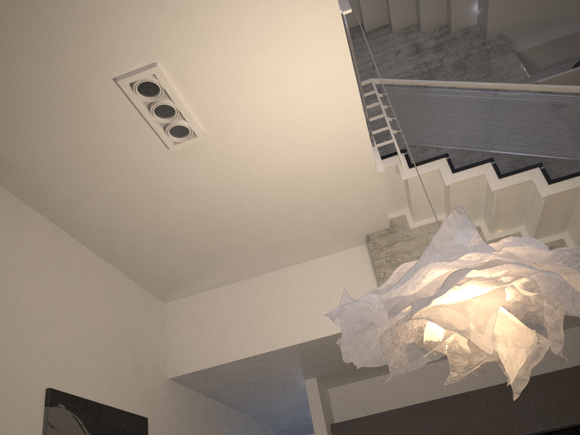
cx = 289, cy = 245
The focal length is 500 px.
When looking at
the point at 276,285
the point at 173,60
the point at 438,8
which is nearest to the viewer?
the point at 173,60

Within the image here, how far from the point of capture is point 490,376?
587 cm

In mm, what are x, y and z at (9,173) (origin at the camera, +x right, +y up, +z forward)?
(-1869, 481, 3346)

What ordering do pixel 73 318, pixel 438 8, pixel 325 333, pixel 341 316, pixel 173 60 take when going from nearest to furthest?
pixel 341 316 → pixel 173 60 → pixel 73 318 → pixel 325 333 → pixel 438 8

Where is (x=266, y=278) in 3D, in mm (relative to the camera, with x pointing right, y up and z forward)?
(-241, -342, 5151)

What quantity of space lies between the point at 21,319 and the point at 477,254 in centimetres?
283

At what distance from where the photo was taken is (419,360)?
232 cm

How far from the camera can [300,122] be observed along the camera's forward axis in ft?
11.2

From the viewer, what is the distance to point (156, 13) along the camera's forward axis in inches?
101

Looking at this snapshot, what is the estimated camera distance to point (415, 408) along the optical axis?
562 cm

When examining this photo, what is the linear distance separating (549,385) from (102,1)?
5.39m

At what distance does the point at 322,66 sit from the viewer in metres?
3.03

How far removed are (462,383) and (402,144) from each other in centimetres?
290

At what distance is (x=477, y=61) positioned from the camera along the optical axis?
5428 millimetres

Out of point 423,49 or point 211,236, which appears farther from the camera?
point 423,49

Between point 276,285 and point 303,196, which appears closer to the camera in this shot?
point 303,196

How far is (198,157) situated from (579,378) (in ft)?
15.0

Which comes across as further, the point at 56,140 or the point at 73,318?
the point at 73,318

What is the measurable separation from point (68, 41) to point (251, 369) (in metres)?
3.53

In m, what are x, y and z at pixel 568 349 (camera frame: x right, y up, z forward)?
(3.20, -1.20, 5.77)

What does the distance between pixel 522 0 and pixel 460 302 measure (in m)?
4.72

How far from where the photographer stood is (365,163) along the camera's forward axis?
391cm

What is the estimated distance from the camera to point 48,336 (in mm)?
3459
